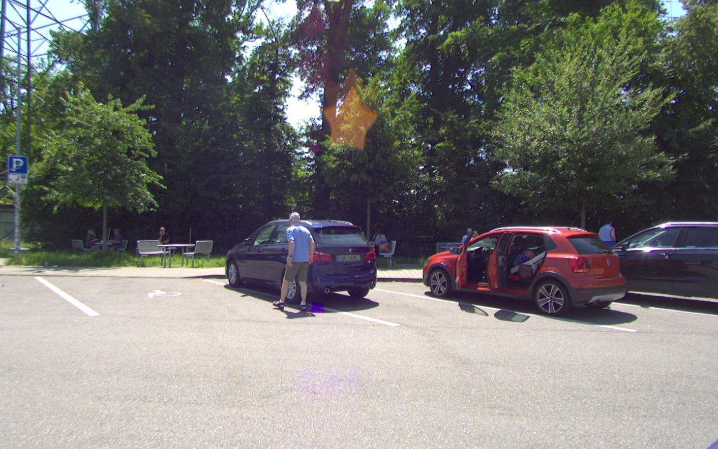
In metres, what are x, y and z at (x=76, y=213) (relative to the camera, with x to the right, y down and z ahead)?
(-17.32, -0.64, 28.47)

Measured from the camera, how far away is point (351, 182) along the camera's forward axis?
1851cm

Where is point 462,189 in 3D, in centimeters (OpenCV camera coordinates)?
(520, -172, 2554)

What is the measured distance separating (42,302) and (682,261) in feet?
39.3

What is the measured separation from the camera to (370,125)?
1847cm

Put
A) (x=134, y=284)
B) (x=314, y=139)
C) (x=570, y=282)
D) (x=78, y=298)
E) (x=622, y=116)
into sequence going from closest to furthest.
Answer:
(x=570, y=282) < (x=78, y=298) < (x=134, y=284) < (x=622, y=116) < (x=314, y=139)

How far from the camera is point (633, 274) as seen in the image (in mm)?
10279

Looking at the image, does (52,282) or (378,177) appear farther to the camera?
(378,177)

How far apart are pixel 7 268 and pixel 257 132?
14113 mm

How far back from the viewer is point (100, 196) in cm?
1775

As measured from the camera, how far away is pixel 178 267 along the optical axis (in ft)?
52.5

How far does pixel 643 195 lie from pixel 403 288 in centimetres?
1471

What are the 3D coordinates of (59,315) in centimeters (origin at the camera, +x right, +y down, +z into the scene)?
(-475, 139, 735)

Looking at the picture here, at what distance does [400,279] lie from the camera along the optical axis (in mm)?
12980

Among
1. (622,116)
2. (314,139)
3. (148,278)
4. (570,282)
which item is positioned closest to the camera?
(570,282)

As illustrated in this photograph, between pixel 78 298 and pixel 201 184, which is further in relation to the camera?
pixel 201 184

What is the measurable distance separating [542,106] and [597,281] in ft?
37.3

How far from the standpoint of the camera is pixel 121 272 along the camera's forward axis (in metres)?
13.8

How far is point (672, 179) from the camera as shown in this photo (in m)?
20.7

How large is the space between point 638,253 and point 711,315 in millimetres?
1764

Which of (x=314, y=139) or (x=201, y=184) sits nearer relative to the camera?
(x=201, y=184)

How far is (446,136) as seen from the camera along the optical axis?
2605cm

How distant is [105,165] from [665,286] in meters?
17.4
